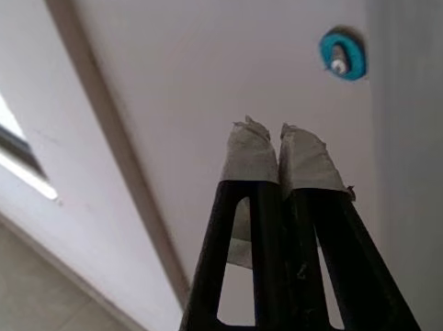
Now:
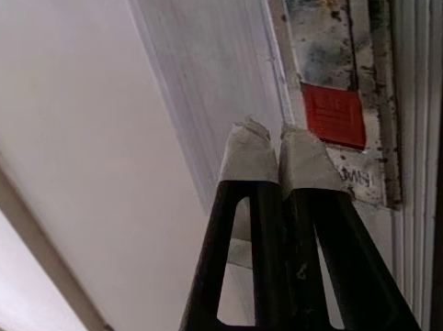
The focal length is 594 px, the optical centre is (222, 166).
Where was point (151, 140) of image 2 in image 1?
[272, 104]
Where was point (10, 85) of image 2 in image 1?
[148, 42]
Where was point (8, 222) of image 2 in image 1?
[119, 173]
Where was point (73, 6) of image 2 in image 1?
out of view
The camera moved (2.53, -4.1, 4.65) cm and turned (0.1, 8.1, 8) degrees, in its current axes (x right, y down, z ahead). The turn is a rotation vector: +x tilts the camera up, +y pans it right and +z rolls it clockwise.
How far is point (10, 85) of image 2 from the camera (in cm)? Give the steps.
Match in image 1: (148, 42)
Lens distortion: small
Corrected for the turn = (148, 42) rotated by (-0.1, -8.1, -8) degrees = (44, 57)
Shift in x = 44 - 10 = 34 px
Pixels from centre = 44 - 222 = -178 px
Depth = (focal length * move right - pixels from centre * move ahead) / shift = (594 * 2.53 - (-178) * 4.65) / 34 = (1502.82 - (-827.7)) / 34 = 2330.52 / 34 = 68.5 cm
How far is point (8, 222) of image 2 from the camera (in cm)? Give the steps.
Match in image 1: (119, 173)
Lens distortion: small
Corrected for the turn = (119, 173) rotated by (-0.1, -8.1, -8) degrees = (32, 195)
Shift in y = 195 - 222 = -27 px
Pixels from centre = 195 - 166 = 29 px
Depth = (focal length * move down - pixels from centre * move ahead) / shift = (594 * (-4.1) - 29 * 4.65) / (-27) = (-2435.4 - 134.85) / (-27) = -2570.25 / (-27) = 95.2 cm
